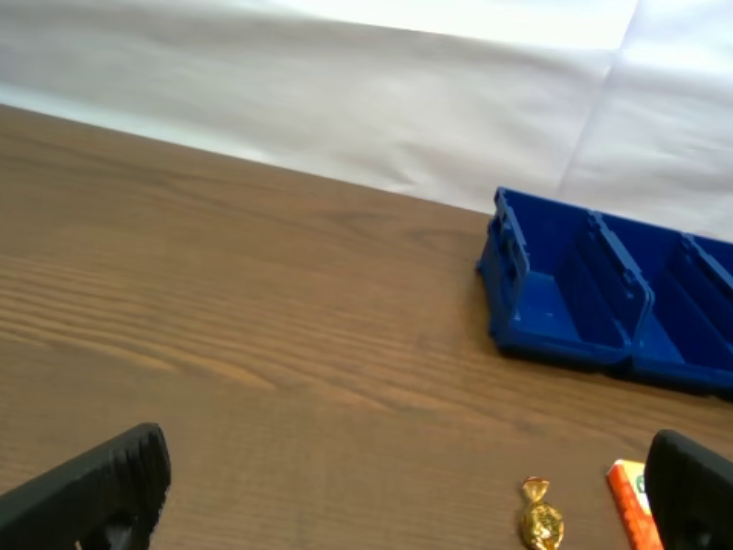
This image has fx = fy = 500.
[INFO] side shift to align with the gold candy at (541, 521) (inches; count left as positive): -2.8
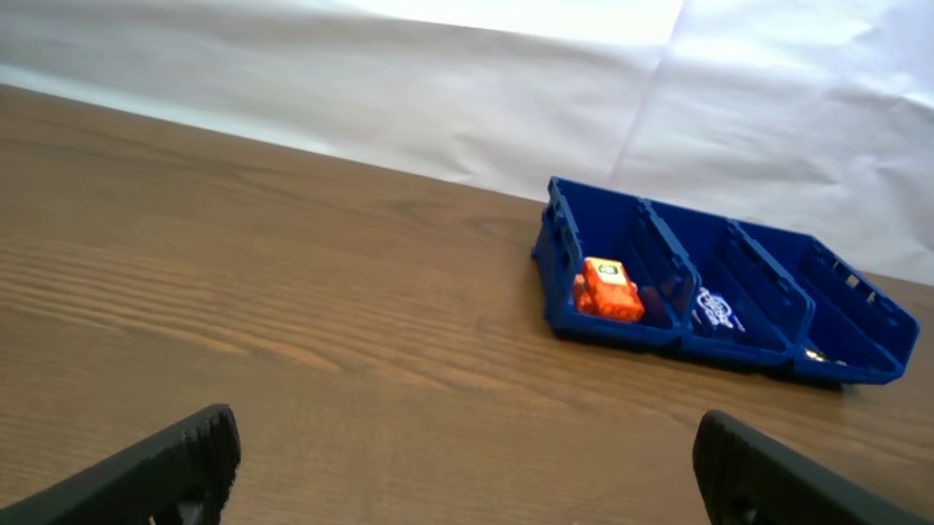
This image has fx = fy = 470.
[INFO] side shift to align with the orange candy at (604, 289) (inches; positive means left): -4.1
